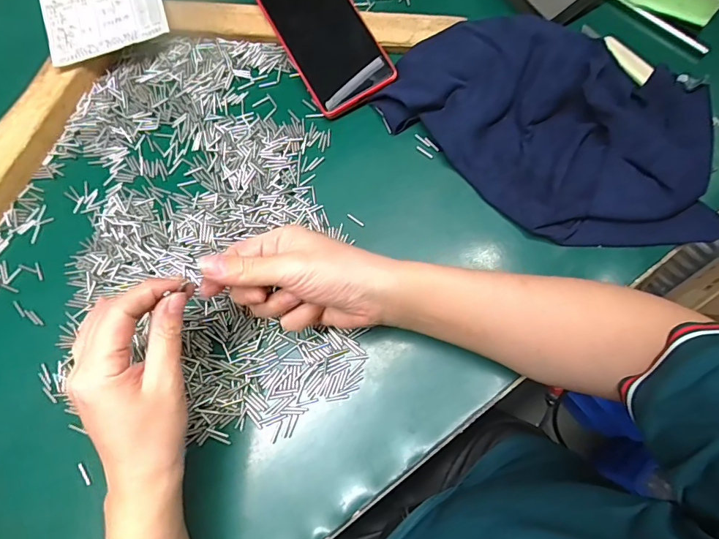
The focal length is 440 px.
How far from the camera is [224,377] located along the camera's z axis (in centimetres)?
34.4

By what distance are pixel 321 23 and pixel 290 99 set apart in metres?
0.076

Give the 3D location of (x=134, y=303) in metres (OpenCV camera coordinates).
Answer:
(-0.129, 0.019, 0.254)

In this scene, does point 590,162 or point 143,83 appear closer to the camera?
point 590,162

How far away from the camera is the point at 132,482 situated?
0.250 m

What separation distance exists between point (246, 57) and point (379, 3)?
0.142 meters

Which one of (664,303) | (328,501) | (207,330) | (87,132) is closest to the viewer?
(664,303)

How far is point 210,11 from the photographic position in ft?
1.410

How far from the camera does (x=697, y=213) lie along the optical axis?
349mm

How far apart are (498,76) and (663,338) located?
0.243 m

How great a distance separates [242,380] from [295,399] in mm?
44

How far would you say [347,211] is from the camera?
0.379 m

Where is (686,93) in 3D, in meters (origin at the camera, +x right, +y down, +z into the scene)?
(0.288, -0.154, 0.380)

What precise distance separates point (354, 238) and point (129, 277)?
19.2 cm

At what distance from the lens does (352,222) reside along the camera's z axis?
14.78 inches

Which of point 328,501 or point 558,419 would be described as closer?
point 328,501

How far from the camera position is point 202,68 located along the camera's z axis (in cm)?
42.6

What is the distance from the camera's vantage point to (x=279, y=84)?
42.1cm

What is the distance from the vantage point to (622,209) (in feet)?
1.131

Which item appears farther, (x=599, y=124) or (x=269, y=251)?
(x=599, y=124)

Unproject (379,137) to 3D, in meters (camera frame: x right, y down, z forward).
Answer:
(0.019, -0.119, 0.398)

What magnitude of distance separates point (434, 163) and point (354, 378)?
0.198m

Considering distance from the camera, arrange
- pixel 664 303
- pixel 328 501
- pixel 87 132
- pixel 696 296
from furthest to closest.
pixel 696 296, pixel 87 132, pixel 328 501, pixel 664 303
